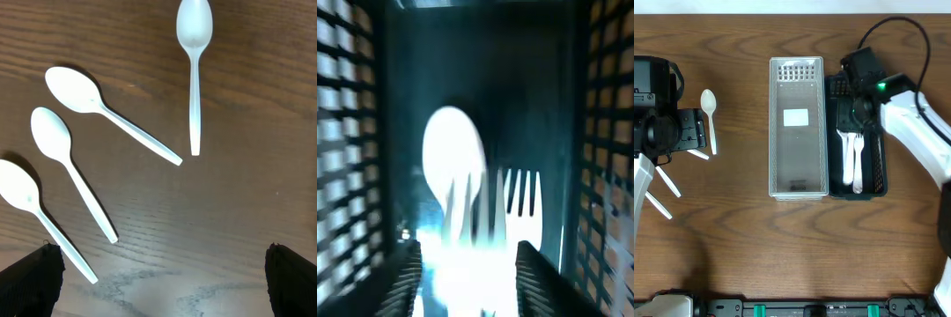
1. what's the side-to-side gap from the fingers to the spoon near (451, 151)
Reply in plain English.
Looks like 0.009 m left.
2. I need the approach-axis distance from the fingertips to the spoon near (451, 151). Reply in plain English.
Looks like 0.072 m.
